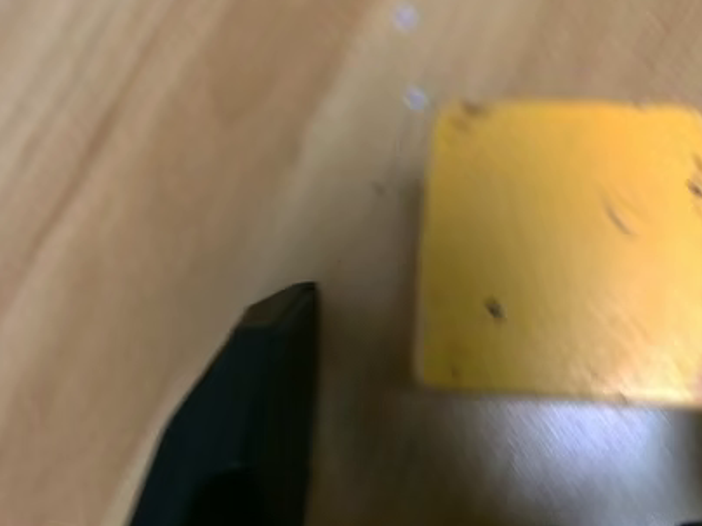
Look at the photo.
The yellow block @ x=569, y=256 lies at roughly ten centimetres from the camera.
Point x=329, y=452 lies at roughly fourteen centimetres from the camera.
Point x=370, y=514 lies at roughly thirteen centimetres from the camera.
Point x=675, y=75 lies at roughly fifteen centimetres from the camera.
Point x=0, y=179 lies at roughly seventeen centimetres from the camera.
